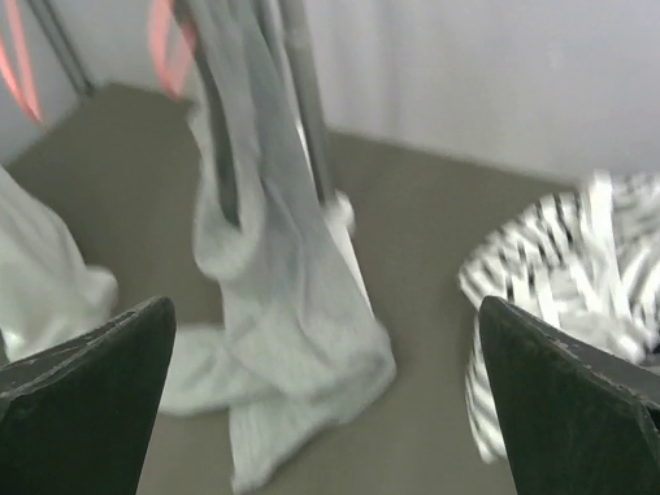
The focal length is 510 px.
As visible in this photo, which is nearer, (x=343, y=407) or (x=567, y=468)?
(x=567, y=468)

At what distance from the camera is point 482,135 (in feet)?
2.173

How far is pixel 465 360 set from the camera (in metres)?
0.511

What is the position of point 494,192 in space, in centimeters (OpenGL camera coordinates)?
(21.3, 7.1, -65.5)

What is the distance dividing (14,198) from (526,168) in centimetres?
62.1

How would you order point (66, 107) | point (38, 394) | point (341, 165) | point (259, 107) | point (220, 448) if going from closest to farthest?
point (38, 394)
point (259, 107)
point (220, 448)
point (341, 165)
point (66, 107)

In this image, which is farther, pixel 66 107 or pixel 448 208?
pixel 66 107

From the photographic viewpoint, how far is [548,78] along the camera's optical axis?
56.7 cm

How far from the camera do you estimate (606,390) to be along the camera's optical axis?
82mm

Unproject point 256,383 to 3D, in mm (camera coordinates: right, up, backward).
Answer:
(-68, -126, -473)

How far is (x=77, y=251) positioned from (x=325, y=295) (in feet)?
1.042

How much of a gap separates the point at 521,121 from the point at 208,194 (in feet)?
1.312

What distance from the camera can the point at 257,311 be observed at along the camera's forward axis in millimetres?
502

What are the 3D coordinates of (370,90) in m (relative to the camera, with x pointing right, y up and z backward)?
(0.056, 0.213, -0.684)

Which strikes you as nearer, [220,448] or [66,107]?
[220,448]

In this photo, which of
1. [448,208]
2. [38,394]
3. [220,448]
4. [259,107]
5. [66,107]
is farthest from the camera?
[66,107]

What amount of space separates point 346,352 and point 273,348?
0.229ft

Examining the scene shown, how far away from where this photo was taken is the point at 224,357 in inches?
19.32

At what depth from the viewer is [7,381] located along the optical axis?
8.6cm

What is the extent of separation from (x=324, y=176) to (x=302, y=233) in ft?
0.242

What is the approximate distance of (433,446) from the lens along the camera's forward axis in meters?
0.460

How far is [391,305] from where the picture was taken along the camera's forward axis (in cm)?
56.0

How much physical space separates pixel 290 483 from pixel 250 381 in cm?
9.6
